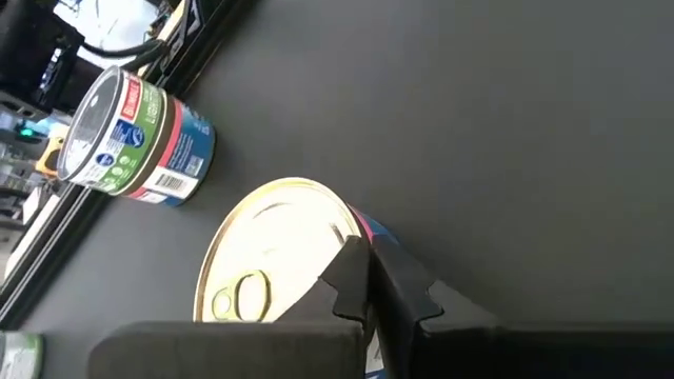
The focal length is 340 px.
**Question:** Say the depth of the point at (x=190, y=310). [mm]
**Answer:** 218mm.

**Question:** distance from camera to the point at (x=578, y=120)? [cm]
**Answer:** 11.8cm.

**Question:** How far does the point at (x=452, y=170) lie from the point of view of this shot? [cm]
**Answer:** 14.1cm.

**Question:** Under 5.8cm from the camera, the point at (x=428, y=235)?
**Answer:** Nope.

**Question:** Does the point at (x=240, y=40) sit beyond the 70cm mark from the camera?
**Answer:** Nope.

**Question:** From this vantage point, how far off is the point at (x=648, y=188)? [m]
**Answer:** 0.101m.

